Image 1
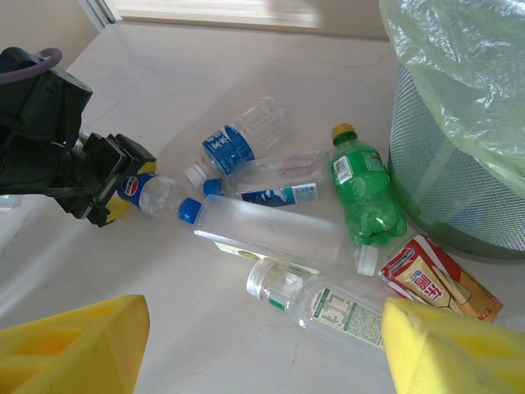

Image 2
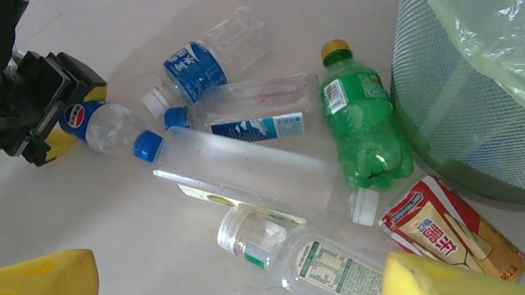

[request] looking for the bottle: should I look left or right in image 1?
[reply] right
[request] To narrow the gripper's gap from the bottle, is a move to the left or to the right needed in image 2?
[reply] right
